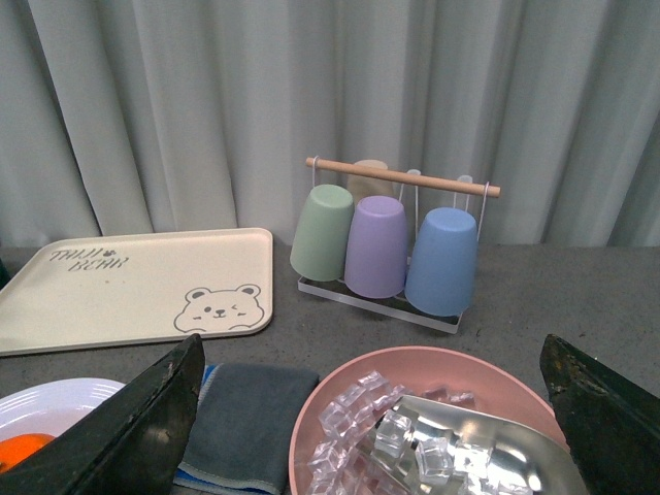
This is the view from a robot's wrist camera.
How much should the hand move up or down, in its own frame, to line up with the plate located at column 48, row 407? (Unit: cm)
27.1cm down.
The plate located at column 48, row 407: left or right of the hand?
Left.
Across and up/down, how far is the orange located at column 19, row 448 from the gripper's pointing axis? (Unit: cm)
25.8cm left, 23.0cm down.
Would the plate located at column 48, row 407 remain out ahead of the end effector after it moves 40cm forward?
No.
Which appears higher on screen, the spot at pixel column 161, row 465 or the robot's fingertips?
The robot's fingertips.
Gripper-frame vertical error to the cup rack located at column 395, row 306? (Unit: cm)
26.1cm down.
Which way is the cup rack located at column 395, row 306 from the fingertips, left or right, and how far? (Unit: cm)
7.6cm right.
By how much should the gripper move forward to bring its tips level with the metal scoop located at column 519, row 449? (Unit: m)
0.100m.
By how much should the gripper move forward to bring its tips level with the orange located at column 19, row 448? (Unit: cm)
12.8cm.
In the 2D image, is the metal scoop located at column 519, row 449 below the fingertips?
Yes.
